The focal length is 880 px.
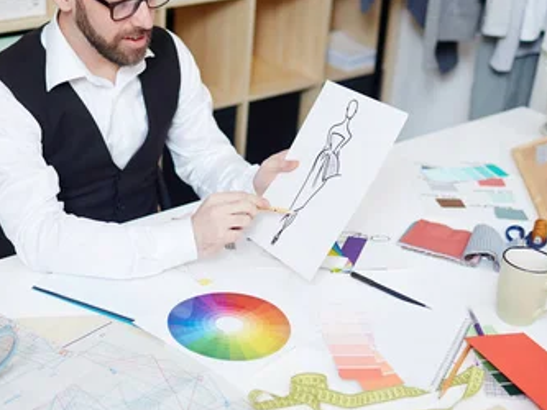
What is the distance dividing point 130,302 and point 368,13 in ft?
8.20

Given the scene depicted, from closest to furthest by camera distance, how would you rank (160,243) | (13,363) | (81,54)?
(13,363)
(160,243)
(81,54)

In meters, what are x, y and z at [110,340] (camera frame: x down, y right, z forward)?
(0.20, -0.24, 1.29)

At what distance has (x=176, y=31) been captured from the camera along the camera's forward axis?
342cm

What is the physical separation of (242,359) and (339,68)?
2.46 meters

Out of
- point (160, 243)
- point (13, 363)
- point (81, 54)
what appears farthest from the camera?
point (81, 54)

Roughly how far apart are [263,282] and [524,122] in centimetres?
115

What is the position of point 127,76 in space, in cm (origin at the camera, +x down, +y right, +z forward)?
(-27, -31, 184)

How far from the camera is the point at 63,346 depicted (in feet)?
4.15

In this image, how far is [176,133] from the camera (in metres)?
2.04

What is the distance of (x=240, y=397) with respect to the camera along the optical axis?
1190 mm

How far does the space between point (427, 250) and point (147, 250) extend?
530 millimetres

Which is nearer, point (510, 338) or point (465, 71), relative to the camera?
point (510, 338)

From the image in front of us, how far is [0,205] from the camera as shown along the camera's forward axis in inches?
61.9

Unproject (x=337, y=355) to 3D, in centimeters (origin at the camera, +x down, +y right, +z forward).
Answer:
(22, 10, 131)

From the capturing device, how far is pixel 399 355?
1.33m

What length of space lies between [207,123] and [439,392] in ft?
3.21

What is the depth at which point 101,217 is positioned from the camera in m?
1.89

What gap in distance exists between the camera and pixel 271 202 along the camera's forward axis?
5.23 ft

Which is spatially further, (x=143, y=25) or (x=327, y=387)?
(x=143, y=25)

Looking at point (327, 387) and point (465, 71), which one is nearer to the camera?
point (327, 387)

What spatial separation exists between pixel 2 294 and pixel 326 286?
1.79 feet

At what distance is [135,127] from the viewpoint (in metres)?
1.90
